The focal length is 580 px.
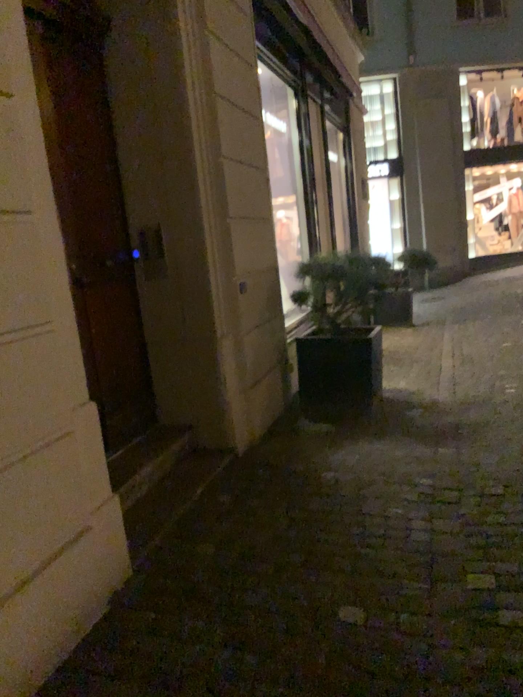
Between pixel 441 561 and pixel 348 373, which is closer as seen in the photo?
pixel 441 561

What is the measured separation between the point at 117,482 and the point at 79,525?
3.03 feet

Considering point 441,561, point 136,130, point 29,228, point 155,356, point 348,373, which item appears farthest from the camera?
point 348,373

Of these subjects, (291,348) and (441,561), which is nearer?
(441,561)

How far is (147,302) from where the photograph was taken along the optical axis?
379cm

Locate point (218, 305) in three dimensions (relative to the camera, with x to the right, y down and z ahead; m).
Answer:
(-0.27, -0.23, 3.76)

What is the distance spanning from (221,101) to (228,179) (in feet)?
1.66

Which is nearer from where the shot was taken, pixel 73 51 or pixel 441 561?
pixel 441 561

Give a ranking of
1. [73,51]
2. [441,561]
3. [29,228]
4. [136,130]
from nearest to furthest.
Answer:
[29,228] < [441,561] < [73,51] < [136,130]

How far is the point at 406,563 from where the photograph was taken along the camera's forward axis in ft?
7.66

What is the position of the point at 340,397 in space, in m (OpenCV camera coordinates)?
(0.64, 0.45, 4.65)

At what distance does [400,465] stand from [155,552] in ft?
4.98

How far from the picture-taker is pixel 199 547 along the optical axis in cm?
258

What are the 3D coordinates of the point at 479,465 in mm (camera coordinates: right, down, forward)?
(1215, 692, 3234)

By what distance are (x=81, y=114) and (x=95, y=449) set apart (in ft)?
6.79

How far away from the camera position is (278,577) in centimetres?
231

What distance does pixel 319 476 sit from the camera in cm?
330

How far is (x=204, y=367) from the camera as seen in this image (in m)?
3.75

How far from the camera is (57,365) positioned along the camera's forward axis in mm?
2062

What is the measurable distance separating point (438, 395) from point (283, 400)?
1255 millimetres

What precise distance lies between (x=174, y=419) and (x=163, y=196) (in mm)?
1430

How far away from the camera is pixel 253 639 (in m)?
1.95

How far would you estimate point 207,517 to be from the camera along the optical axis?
9.43 ft
